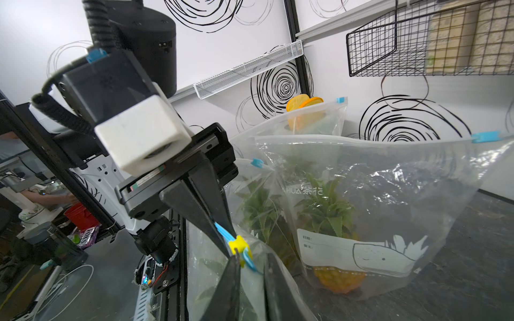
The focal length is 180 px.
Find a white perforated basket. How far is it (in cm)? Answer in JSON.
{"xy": [215, 84], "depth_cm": 69.4}
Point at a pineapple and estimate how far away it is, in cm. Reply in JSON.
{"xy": [325, 213], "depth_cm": 26.2}
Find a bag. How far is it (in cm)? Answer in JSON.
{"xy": [377, 198], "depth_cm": 22.0}
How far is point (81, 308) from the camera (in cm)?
50.6
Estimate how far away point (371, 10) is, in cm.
46.5
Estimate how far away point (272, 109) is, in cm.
86.1
